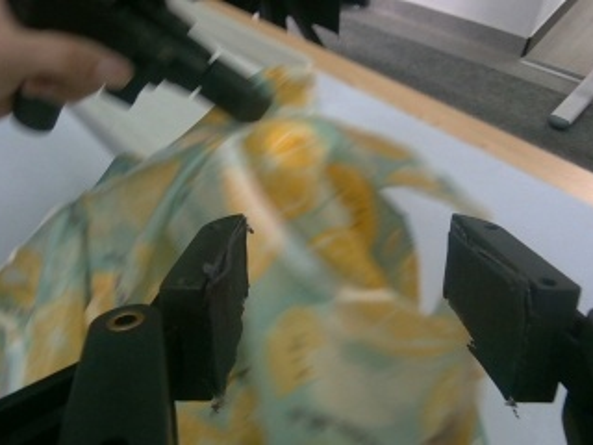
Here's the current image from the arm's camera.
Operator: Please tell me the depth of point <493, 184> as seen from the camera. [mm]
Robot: 357
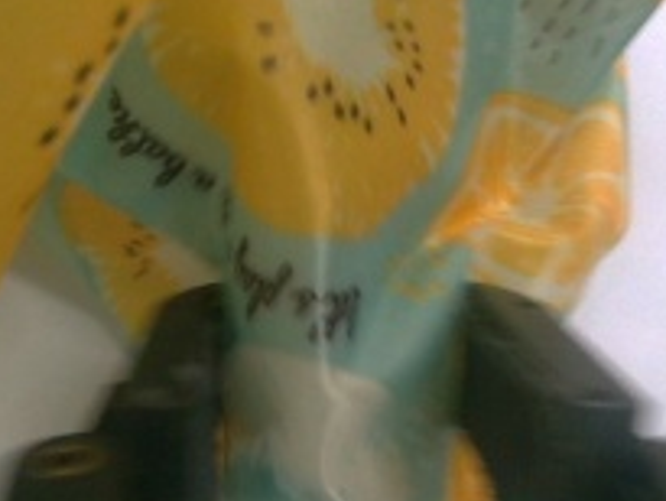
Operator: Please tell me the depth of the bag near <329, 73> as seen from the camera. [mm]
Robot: 77
